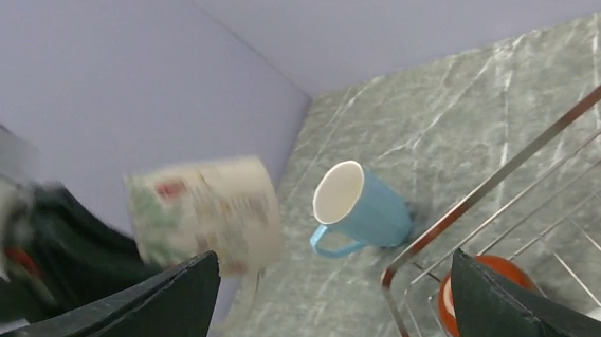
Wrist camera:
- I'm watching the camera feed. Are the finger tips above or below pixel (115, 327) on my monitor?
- Above.
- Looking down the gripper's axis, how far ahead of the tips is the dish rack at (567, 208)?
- About 18.3 centimeters.
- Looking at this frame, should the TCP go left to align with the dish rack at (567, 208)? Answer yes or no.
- no
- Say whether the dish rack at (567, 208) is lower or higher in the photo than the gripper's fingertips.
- Higher.
